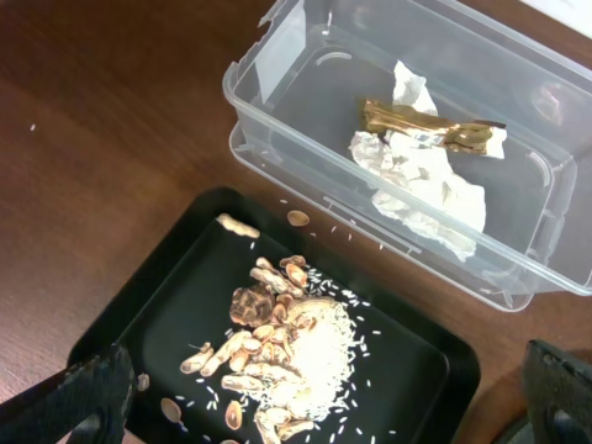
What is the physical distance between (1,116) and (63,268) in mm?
165

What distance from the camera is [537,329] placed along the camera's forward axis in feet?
1.149

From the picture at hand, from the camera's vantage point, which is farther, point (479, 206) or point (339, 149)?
point (339, 149)

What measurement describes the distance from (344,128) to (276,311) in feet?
0.633

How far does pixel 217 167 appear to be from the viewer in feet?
1.272

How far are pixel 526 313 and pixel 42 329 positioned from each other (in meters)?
0.419

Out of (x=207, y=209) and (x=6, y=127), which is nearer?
(x=207, y=209)

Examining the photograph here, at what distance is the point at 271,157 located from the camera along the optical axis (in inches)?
14.88

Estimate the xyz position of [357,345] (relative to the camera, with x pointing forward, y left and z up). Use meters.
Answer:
(0.340, -0.053, -0.106)

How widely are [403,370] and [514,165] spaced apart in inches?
9.31

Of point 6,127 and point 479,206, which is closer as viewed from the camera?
point 479,206

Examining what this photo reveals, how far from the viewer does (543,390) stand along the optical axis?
8.2 centimetres

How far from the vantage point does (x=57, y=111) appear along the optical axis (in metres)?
0.402

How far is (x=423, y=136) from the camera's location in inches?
13.99

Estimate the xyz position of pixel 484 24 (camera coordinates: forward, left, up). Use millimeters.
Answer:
(349, -171, 180)

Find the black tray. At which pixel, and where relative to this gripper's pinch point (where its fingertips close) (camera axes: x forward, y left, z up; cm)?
[146,307], offset (24.8, 13.1, -3.7)

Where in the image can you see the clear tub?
[576,160]

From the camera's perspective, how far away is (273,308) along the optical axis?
34.1 cm

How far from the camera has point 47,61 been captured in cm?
41.9
